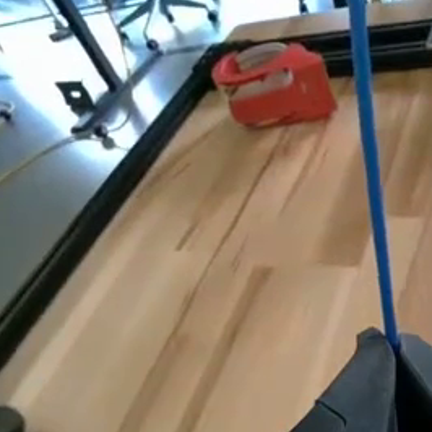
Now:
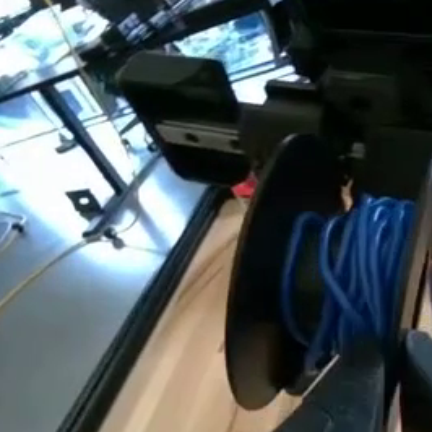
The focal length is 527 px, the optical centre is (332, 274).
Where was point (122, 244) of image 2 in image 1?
[112, 144]
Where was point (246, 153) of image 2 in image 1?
moved
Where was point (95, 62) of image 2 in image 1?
out of view
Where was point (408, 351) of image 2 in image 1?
on the gripper
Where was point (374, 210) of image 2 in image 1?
moved
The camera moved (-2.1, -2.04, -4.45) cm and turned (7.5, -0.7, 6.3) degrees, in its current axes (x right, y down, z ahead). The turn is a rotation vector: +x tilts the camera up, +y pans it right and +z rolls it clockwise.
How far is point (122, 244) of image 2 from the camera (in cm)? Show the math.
In image 1: (112, 144)
Lens distortion: small
Without the rotation = (112, 144) rotated by (-7.5, 0.7, -6.3) degrees = (115, 239)
Parallax in x = 115 - 122 = -7 px, too small to triangulate
Depth ~ 262.3 cm
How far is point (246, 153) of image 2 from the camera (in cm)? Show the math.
In image 1: it moved, so can't triangulate
Depth ~ 19.9 cm
